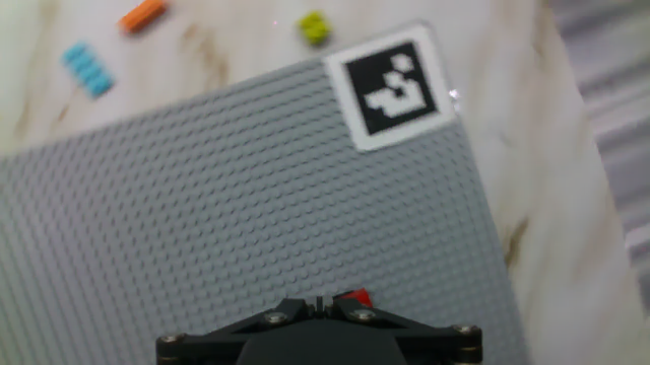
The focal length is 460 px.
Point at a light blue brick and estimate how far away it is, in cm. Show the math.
Position in the image: (86, 69)
Edges: (70, 46), (104, 91)
Size in pixels = sqrt((104 - 70)**2 + (91 - 46)**2) = 56 px
True size ~ 3.3 cm
Depth = focal length * true size / size in pixels = 460 * 3.3 / 56 = 27.1 cm
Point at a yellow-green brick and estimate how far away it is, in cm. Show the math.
Position in the image: (316, 28)
Edges: (302, 39), (326, 20)
Size in pixels = sqrt((326 - 302)**2 + (39 - 20)**2) = 31 px
True size ~ 1.9 cm
Depth = focal length * true size / size in pixels = 460 * 1.9 / 31 = 28.2 cm
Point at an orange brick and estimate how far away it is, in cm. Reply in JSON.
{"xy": [142, 15], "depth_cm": 27.9}
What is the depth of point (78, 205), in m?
0.285
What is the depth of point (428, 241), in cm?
30.5
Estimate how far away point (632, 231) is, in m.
0.320
